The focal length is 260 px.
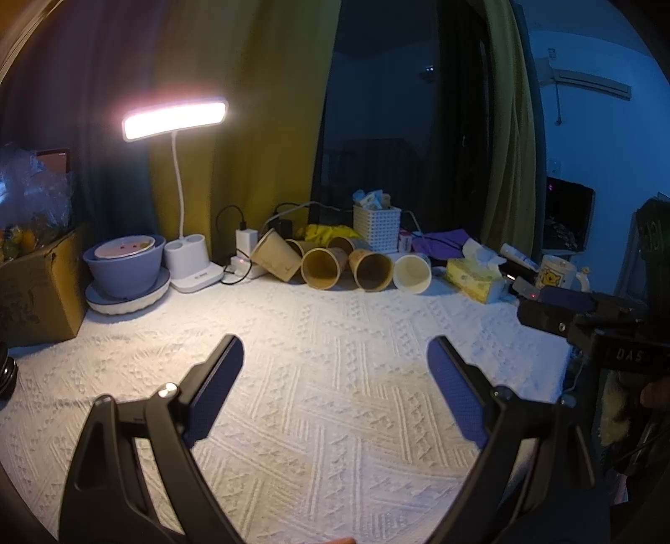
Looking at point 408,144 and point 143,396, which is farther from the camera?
point 408,144

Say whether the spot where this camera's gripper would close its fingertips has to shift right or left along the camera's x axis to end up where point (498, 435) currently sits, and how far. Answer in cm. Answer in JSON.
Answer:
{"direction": "right", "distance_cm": 4.6}

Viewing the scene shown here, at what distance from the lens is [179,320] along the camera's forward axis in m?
0.331

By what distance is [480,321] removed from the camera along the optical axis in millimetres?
385

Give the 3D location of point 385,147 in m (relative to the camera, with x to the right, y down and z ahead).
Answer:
(0.230, -0.564, 1.030)

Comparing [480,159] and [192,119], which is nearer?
[192,119]

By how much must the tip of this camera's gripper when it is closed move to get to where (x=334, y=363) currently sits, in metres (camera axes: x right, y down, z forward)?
(0.002, 0.071, 0.161)

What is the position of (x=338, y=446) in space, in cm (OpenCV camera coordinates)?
(0.5, 14.9, 18.6)

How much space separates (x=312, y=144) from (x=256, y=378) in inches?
19.56

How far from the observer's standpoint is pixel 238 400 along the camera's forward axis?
0.222 meters

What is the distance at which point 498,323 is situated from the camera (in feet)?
1.241

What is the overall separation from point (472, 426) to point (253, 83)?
60.0 centimetres

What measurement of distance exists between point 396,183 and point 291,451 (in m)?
1.133

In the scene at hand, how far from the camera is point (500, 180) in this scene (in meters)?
0.989

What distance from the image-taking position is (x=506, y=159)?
0.952 m

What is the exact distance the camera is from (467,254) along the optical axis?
0.504 m

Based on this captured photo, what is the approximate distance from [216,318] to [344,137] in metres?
0.879

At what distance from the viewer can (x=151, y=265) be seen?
353mm

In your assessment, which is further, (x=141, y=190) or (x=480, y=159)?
(x=480, y=159)

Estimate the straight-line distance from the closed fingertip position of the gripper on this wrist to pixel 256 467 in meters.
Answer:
0.138

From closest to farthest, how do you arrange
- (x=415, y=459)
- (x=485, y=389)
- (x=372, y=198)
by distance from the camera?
(x=485, y=389), (x=415, y=459), (x=372, y=198)

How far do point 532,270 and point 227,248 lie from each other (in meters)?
0.727

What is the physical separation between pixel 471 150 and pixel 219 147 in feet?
3.895

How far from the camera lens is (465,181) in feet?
3.677

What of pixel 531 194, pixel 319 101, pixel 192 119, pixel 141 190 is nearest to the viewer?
pixel 192 119

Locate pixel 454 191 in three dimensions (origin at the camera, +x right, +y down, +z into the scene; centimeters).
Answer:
(61.8, -42.1, 116.4)

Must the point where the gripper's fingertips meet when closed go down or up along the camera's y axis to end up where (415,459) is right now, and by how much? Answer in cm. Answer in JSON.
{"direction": "down", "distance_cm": 12.6}
